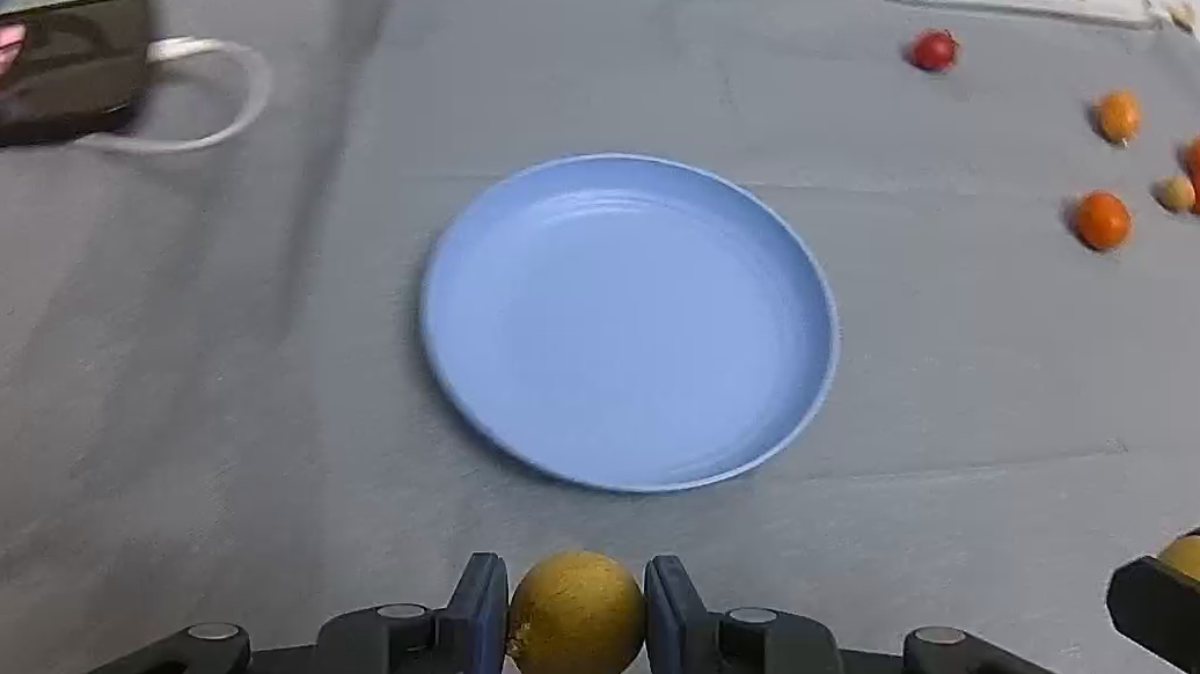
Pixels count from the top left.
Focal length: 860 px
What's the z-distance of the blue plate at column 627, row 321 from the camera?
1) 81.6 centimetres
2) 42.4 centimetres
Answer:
2
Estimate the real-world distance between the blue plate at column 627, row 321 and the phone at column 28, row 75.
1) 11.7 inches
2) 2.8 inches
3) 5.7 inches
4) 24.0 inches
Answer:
1
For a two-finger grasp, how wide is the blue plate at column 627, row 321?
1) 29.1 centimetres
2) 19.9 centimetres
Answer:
2
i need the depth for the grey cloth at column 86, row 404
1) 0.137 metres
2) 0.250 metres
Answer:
2
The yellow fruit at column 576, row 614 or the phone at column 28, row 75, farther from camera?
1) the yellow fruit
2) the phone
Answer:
2
